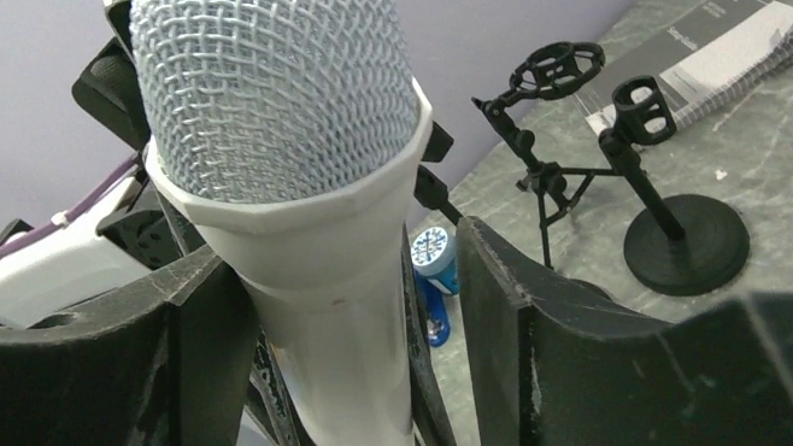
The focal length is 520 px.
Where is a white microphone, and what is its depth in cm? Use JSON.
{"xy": [288, 113], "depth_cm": 7.9}
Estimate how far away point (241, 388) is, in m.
0.118
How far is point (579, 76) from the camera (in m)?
0.519
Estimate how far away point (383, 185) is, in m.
0.089
